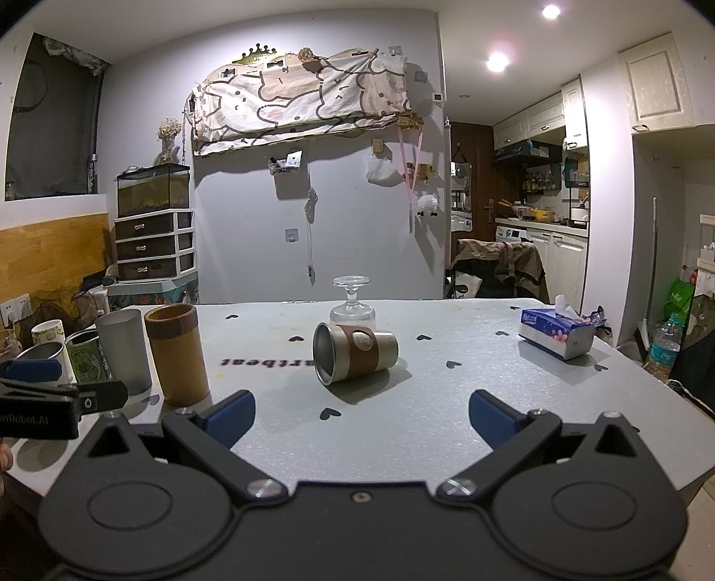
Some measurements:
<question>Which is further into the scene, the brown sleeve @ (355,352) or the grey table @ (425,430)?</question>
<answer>brown sleeve</answer>
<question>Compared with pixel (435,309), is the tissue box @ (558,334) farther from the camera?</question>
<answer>no</answer>
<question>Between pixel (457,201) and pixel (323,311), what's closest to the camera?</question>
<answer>pixel (323,311)</answer>
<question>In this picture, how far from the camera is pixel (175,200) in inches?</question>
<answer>47.0</answer>
